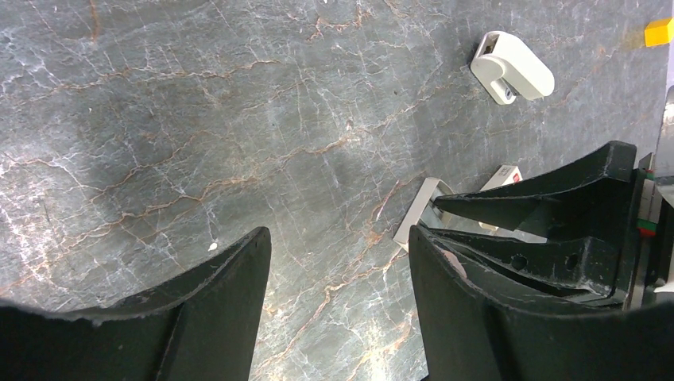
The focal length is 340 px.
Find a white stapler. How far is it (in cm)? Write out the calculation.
Position in the image: (506, 67)
Edges: (481, 42), (535, 98)
Span in pixels = sqrt((535 - 481)^2 + (98 - 42)^2) = 78 px
Real span: about 6.3 cm
Depth = focal length * real span / span in pixels = 340 * 6.3 / 78 = 27.5 cm
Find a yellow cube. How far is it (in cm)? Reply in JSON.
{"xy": [658, 33], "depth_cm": 46.6}
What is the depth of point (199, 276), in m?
0.091
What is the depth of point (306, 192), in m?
0.204
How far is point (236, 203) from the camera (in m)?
0.182
